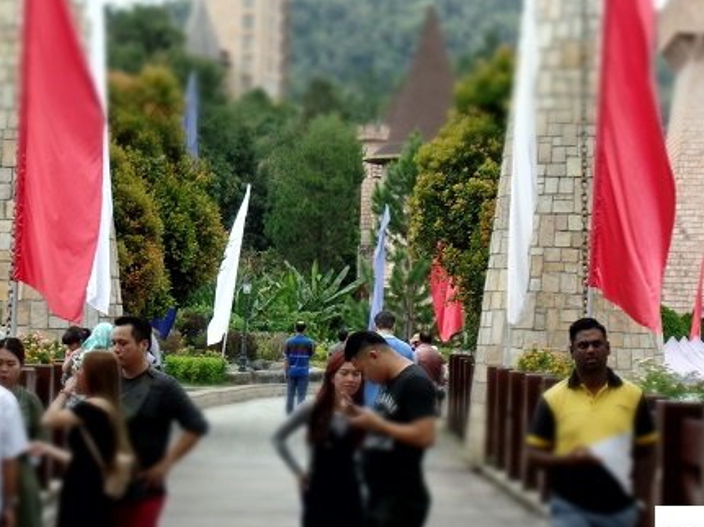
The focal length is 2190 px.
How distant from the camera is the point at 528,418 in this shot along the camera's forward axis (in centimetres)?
1082

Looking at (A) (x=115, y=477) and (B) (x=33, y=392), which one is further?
(B) (x=33, y=392)

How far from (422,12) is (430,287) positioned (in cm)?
158

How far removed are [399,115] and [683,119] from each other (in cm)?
2463

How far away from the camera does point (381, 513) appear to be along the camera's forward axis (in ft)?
25.4

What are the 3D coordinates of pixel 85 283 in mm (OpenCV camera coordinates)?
(-1280, 94, 10510)

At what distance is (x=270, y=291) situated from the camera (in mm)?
11715

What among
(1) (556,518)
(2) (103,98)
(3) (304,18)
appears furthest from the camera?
(3) (304,18)

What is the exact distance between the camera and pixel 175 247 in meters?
12.2

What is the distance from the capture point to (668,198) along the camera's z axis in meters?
11.6

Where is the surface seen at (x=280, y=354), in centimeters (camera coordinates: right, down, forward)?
(-35, 45, 1079)

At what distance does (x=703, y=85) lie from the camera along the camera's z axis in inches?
1390

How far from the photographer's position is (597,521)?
7.73 metres

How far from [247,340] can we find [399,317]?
81 cm

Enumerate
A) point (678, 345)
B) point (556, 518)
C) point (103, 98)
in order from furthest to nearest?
point (678, 345) > point (103, 98) > point (556, 518)

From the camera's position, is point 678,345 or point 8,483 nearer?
point 8,483

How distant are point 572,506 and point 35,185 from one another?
362 centimetres

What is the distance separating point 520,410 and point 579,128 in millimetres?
1894

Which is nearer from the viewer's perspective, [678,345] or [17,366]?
[17,366]

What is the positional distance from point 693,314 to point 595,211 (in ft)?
66.5

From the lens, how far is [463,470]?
9.01 m

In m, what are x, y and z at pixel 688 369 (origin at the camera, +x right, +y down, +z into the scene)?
(3.05, 0.96, 19.91)

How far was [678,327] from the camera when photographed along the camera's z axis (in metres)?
31.3
